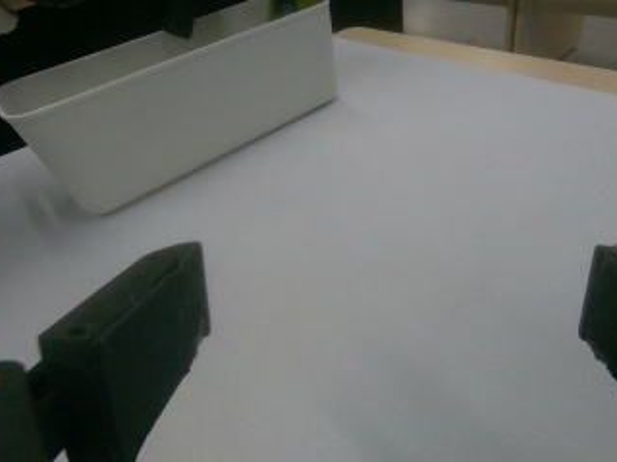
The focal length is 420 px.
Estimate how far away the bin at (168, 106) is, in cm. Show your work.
Physical span ≈ 25.6 cm
Edges: (38, 154), (333, 52)
Span in the image = √((333 − 38)² + (154 − 52)²) = 312 px
Distance = focal length × physical span / span in the image = 420 × 25.6 / 312 = 34.5 cm
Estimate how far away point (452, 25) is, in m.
2.475
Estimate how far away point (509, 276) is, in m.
0.238
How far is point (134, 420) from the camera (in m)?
0.062
